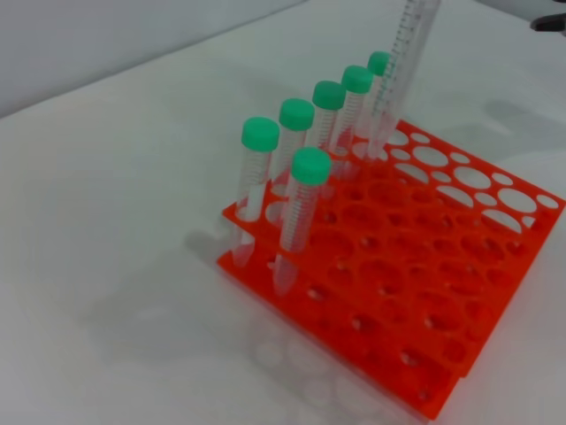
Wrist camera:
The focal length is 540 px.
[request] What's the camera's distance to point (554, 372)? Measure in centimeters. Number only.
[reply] 34.5
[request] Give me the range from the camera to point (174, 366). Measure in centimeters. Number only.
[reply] 30.4
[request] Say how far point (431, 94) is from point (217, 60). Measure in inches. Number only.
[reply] 9.7
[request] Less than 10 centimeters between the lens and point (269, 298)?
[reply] No.
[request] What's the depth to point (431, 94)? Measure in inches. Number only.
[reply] 24.6
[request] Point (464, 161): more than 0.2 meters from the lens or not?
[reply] Yes.
